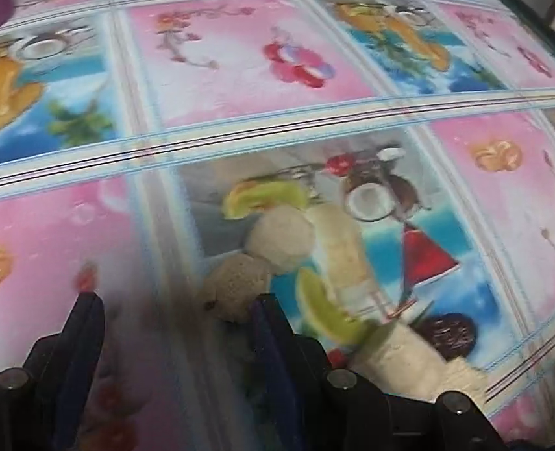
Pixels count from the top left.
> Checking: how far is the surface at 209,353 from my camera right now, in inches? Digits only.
5.2
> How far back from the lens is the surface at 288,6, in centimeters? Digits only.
26.8
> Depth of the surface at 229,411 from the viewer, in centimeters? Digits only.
12.4
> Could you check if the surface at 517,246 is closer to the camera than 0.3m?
Yes
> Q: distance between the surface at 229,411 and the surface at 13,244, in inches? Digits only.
4.1
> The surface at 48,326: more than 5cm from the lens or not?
Yes
